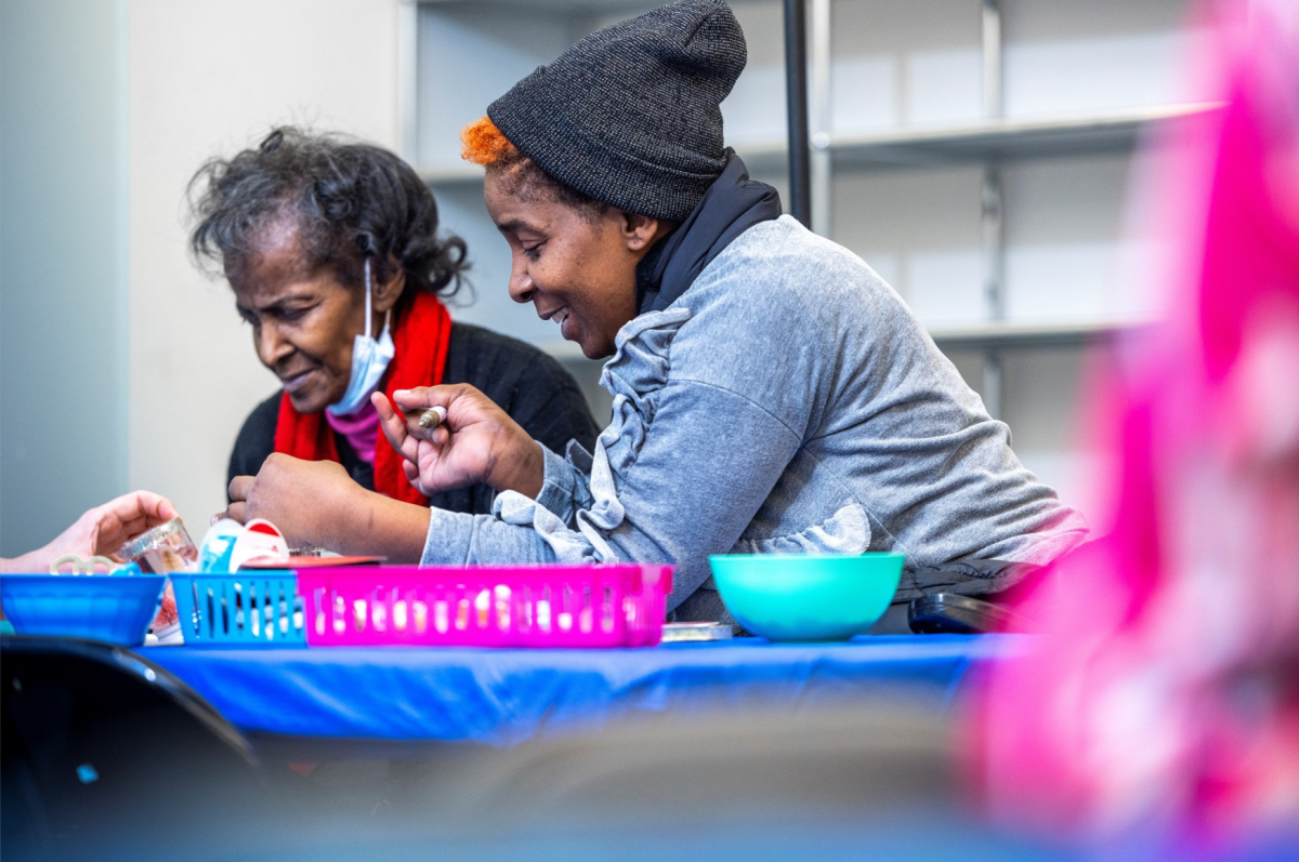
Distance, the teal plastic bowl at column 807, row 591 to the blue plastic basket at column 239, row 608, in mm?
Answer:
Approximately 487 millimetres.
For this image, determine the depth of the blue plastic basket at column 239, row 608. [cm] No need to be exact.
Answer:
Approximately 174 centimetres.
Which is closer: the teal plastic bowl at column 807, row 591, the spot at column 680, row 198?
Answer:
The teal plastic bowl at column 807, row 591.
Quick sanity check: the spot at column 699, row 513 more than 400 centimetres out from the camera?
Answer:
No.
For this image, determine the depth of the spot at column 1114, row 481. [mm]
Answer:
Approximately 949 millimetres.
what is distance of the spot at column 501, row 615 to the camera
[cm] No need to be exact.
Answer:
Approximately 162 centimetres.
